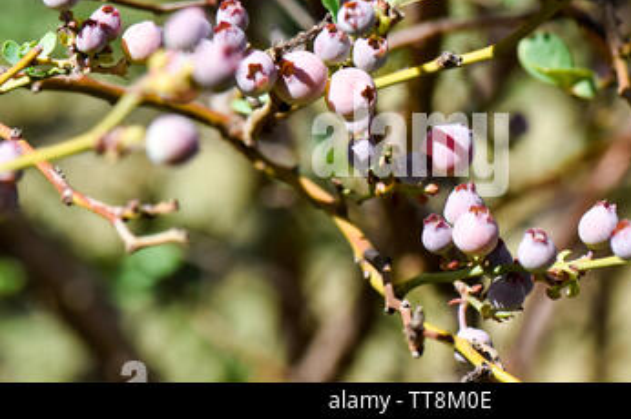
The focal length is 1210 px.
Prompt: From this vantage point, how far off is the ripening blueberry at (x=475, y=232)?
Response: From the viewpoint of this photo, the ripening blueberry at (x=475, y=232) is 0.29 m away.

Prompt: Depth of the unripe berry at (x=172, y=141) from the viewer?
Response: In camera coordinates, the unripe berry at (x=172, y=141) has a depth of 0.25 m.

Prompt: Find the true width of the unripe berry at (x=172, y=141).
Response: The real width of the unripe berry at (x=172, y=141) is roughly 0.01 m.

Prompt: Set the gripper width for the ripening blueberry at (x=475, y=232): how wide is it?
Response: To fit around the ripening blueberry at (x=475, y=232), the fingers should spread 0.01 m.

